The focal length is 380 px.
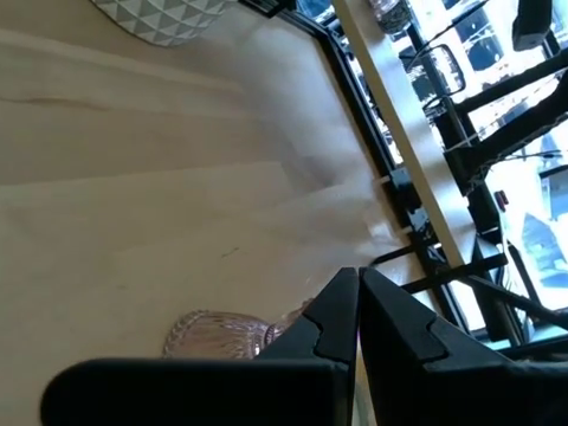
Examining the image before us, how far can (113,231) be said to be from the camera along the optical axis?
23.8cm

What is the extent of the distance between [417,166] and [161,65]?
0.765 ft

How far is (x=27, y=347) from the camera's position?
18.1cm

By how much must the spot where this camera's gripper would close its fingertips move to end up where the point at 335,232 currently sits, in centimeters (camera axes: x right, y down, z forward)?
(4.5, 0.5, 37.2)

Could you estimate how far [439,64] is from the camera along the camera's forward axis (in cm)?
283.3

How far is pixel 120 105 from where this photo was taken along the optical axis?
0.280 meters

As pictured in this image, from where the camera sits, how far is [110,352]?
209mm

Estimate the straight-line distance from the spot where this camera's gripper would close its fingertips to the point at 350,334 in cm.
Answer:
4.3

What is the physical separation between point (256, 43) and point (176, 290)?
371 mm

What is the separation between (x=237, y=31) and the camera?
1.558ft

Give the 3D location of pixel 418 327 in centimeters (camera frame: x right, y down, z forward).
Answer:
(2.4, 2.1, 6.7)

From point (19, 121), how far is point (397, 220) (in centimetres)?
62.0

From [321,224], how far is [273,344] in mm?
397

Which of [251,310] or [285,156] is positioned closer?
[251,310]

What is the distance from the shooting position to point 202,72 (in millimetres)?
380

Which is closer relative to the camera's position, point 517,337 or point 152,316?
point 152,316

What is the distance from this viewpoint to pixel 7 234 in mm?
193

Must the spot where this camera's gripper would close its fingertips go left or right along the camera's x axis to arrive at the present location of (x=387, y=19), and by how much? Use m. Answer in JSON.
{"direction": "right", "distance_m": 0.099}

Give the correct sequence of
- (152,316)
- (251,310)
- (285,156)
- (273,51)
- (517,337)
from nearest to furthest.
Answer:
(152,316) → (251,310) → (285,156) → (273,51) → (517,337)

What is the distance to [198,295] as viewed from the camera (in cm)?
26.9

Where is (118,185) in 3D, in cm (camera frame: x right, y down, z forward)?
(-10.4, -1.8, 25.4)

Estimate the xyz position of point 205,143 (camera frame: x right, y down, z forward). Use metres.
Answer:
(-0.067, -0.060, 0.341)

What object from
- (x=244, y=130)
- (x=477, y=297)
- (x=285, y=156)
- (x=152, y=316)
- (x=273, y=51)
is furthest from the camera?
(x=477, y=297)

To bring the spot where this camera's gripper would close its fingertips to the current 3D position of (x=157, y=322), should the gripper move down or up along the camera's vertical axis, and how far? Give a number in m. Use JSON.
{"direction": "down", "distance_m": 0.046}

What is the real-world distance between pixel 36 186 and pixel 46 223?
21 millimetres

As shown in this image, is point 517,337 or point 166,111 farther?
point 517,337

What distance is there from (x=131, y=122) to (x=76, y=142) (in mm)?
50
